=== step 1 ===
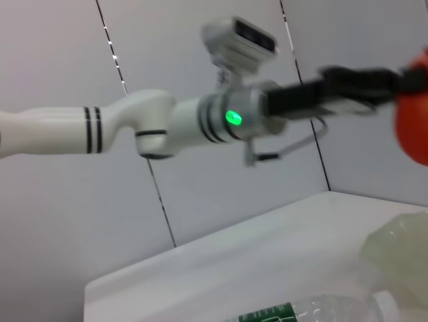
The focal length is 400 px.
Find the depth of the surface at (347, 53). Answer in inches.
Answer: Somewhere near 31.1 inches.
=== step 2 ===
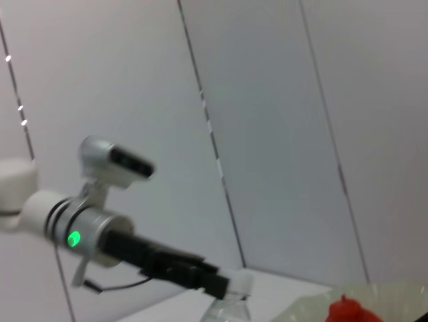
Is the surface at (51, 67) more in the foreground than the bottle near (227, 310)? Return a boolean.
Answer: false
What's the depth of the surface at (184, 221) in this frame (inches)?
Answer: I'd say 38.3 inches.
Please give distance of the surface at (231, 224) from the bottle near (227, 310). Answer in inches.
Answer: 24.1 inches or so.
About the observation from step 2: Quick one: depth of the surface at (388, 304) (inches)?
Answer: Estimated at 20.5 inches.
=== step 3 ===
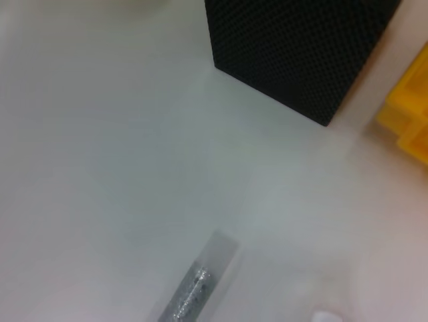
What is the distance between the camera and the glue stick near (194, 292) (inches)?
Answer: I'd say 7.5 inches.
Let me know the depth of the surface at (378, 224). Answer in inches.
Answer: Roughly 7.9 inches.
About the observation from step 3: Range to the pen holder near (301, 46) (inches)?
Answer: I'd say 6.3 inches.
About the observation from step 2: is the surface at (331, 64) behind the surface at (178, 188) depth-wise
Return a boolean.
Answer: false
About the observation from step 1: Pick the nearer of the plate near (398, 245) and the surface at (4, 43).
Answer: the plate near (398, 245)
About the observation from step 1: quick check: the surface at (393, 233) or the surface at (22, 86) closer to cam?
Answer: The surface at (393, 233) is nearer.
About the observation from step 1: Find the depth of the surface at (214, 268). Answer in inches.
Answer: 29.0 inches.
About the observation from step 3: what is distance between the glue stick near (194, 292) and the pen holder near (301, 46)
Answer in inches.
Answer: It comes to 4.7 inches.
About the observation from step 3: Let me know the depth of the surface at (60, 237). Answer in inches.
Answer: Around 8.3 inches.
